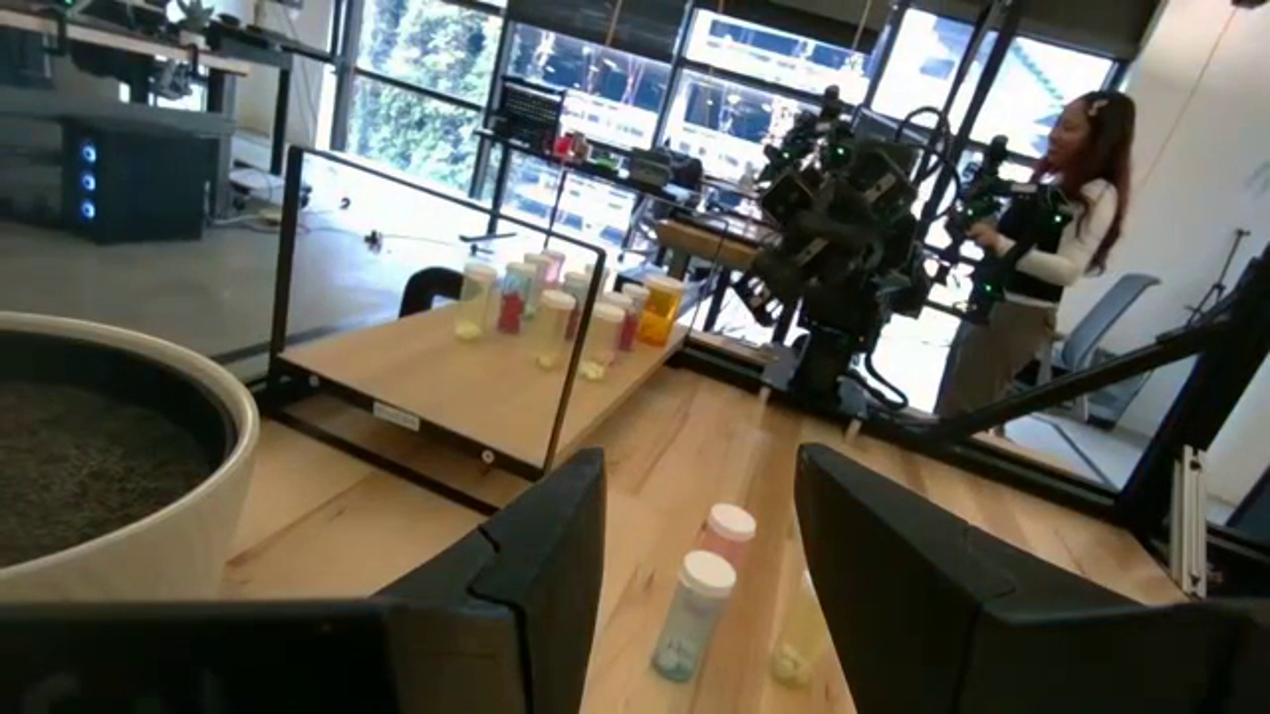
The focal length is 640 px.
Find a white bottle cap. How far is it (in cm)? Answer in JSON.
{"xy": [707, 574], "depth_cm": 30.8}
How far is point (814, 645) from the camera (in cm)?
38.0
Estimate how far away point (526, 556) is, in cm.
6.7
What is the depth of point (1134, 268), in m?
3.522
